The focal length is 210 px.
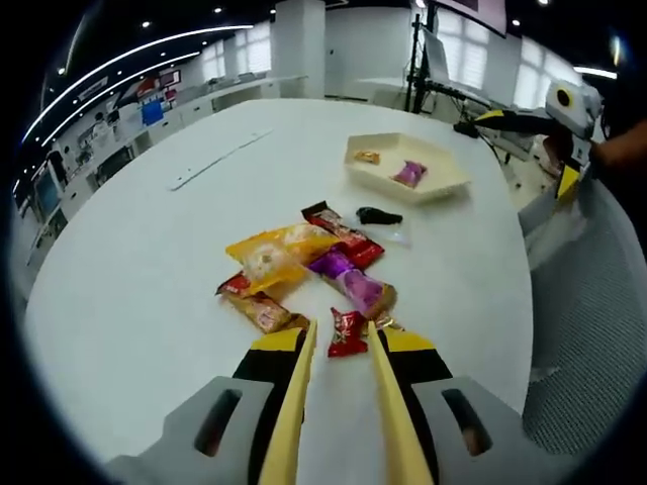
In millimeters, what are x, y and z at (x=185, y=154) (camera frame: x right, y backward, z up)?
(-421, -439, 234)

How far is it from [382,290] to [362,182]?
0.174 metres

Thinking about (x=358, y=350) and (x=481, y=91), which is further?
(x=481, y=91)

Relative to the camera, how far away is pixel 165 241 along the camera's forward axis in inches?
8.75

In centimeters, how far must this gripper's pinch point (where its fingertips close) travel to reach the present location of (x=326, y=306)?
5.3

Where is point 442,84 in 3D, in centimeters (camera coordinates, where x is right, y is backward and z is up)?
(38.9, -57.7, 58.5)

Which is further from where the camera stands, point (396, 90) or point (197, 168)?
point (396, 90)

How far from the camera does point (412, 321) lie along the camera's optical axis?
0.165 metres

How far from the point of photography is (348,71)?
3.516 metres

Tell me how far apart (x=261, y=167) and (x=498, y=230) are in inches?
15.60

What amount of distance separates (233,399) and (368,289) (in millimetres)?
130

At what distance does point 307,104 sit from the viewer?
72.9cm

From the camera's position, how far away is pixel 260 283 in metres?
0.169

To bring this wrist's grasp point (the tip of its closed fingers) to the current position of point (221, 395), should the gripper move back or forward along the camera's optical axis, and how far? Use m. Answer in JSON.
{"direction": "back", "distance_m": 0.075}

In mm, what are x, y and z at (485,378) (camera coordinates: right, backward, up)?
(125, -120, -119)

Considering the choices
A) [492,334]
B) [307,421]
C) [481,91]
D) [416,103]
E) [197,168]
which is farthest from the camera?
[481,91]

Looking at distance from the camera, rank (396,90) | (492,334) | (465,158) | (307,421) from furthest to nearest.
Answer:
(396,90) → (465,158) → (492,334) → (307,421)

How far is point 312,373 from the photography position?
136 millimetres

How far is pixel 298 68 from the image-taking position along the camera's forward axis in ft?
10.237

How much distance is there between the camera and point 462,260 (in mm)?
210

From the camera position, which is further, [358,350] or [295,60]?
[295,60]

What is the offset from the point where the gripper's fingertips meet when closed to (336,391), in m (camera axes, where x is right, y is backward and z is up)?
(0.000, -0.002, -0.060)

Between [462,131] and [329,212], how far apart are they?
61.3 centimetres

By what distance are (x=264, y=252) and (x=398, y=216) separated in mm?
150

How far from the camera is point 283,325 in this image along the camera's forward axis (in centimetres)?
15.3

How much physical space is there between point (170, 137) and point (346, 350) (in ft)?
3.277

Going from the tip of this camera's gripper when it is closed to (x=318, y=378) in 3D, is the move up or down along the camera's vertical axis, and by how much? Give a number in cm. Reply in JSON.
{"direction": "down", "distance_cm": 5.2}
